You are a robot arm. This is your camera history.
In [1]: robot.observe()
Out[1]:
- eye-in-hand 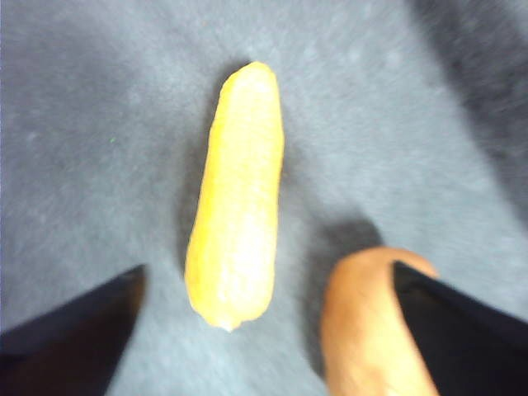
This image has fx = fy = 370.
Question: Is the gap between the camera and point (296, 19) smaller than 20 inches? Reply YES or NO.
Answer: YES

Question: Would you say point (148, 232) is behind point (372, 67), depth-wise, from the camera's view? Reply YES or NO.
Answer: NO

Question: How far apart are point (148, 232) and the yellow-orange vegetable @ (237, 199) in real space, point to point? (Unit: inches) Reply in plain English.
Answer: Roughly 2.4 inches.

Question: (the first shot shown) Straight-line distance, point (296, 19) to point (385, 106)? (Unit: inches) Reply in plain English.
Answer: Roughly 3.1 inches in a straight line.

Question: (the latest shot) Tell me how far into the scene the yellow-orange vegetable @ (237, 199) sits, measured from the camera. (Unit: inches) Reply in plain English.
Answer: Close to 7.0 inches.

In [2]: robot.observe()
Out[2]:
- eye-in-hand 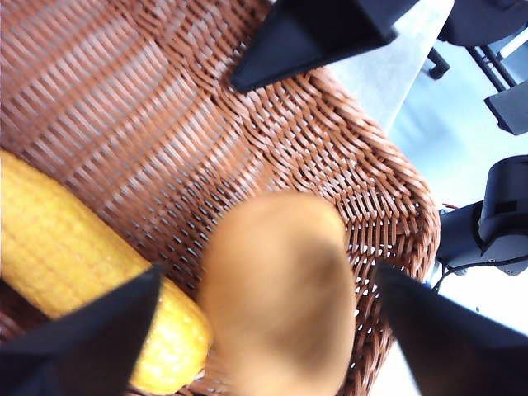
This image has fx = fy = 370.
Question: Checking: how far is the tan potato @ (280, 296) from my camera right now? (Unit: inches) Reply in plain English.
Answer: I'd estimate 6.7 inches.

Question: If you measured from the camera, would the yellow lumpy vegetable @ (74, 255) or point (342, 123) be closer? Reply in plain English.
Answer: The yellow lumpy vegetable @ (74, 255) is nearer.

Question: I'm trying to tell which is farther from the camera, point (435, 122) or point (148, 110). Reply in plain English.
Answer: Point (435, 122), by depth.

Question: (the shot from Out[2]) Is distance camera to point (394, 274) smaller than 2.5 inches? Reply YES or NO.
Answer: NO

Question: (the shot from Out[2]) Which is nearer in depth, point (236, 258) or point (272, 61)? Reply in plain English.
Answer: Closer: point (236, 258)

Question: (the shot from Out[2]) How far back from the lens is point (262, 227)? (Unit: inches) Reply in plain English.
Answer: That's 7.1 inches.

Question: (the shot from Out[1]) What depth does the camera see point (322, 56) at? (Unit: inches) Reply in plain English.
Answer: About 9.2 inches from the camera.

